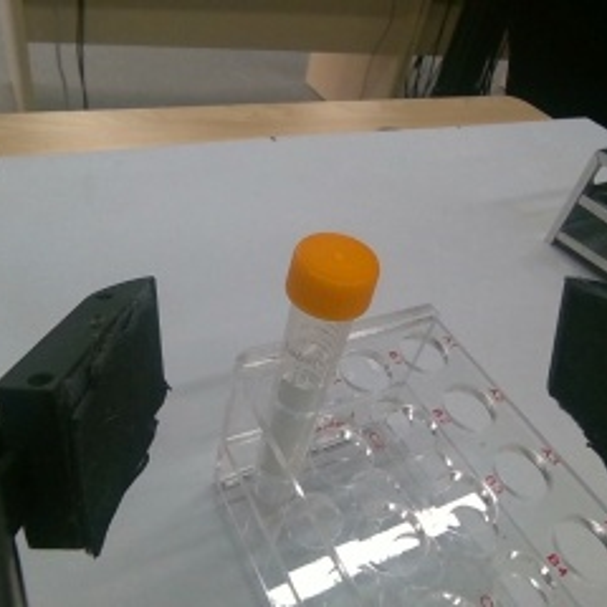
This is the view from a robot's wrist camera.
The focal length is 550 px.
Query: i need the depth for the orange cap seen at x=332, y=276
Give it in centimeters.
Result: 12.4 cm.
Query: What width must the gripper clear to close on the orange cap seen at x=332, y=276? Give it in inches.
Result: 0.8 in.
